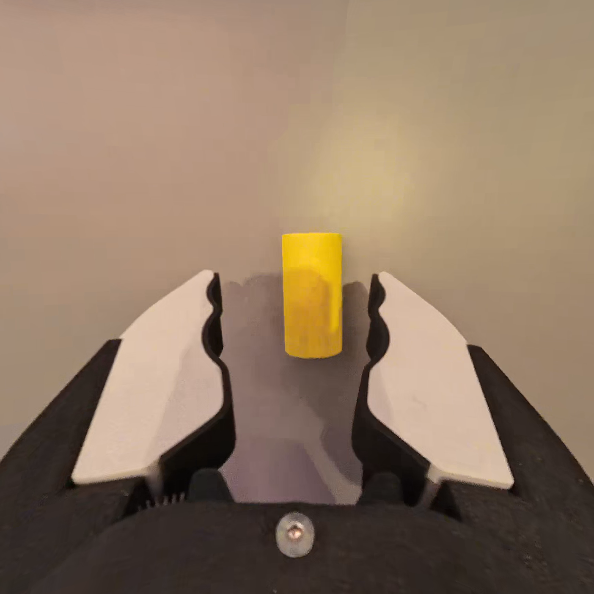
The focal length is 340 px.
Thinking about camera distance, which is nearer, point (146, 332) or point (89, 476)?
point (89, 476)

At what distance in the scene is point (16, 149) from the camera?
0.19 meters

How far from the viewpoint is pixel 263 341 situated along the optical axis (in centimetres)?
19.8

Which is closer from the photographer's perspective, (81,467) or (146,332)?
(81,467)

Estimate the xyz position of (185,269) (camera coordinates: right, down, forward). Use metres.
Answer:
(-0.063, -0.015, 0.195)

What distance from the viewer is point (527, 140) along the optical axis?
0.17 meters

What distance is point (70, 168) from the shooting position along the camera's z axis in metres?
0.19

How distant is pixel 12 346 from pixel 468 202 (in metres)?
0.28

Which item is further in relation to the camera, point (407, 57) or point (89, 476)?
point (407, 57)

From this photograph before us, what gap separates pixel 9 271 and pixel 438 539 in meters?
0.25

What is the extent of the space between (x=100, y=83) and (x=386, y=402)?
21.6 cm

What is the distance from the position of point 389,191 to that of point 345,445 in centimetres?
14.8

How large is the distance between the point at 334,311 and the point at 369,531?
0.12 m

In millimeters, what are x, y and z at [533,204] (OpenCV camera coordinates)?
(122, -48, 175)

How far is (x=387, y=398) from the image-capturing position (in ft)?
0.25

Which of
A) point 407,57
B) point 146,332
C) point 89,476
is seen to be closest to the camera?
point 89,476

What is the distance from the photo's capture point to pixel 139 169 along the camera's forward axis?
18.9 cm

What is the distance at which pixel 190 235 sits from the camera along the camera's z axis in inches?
7.56

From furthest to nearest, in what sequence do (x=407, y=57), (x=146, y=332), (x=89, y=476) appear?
(x=407, y=57) → (x=146, y=332) → (x=89, y=476)

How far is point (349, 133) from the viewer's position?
0.18 meters

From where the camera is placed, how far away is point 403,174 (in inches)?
7.02

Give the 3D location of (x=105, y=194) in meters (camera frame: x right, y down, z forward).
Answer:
(-0.108, -0.057, 0.192)

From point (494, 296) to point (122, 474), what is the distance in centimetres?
18.7
